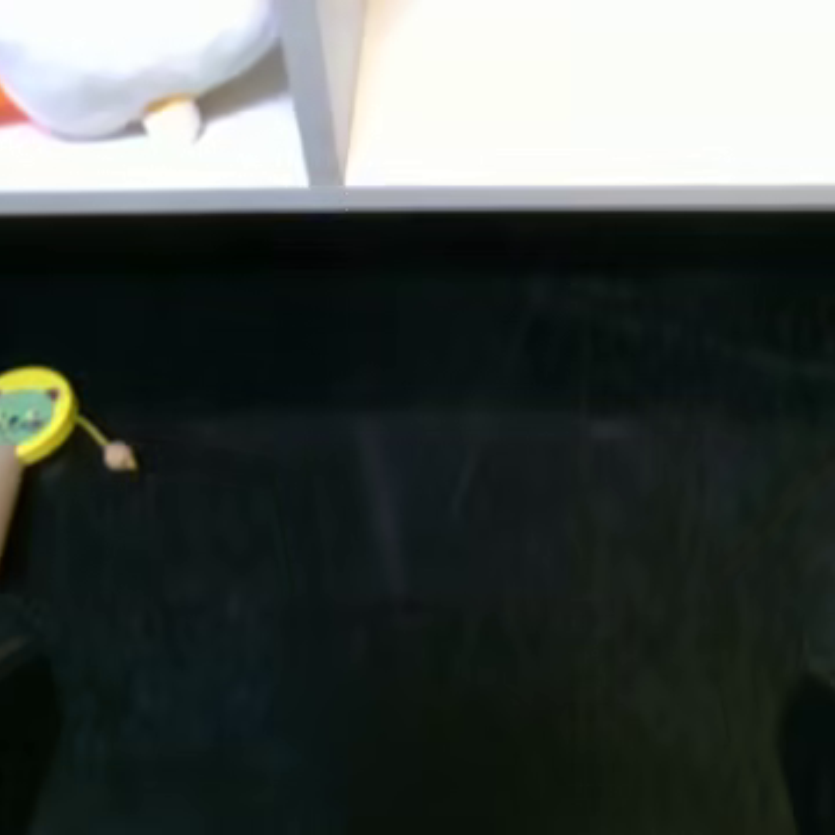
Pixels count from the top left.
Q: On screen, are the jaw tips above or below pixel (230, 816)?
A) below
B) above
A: B
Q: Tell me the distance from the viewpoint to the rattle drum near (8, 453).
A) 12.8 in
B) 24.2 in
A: A
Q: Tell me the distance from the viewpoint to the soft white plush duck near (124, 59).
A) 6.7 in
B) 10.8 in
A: B
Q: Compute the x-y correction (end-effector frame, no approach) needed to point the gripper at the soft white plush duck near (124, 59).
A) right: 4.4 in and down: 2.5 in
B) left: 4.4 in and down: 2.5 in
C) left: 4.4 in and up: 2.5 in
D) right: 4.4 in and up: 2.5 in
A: C
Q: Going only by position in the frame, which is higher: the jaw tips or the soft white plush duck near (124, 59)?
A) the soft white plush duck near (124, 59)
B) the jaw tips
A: A
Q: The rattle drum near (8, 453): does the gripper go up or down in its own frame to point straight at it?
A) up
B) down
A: B
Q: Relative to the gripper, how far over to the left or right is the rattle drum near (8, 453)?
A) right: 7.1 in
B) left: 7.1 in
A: B
